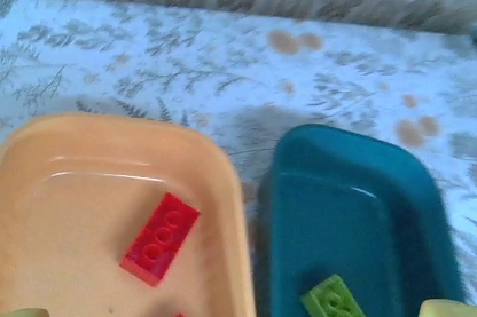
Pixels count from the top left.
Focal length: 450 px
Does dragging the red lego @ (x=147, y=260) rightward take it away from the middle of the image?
no
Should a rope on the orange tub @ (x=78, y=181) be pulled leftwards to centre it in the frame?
no
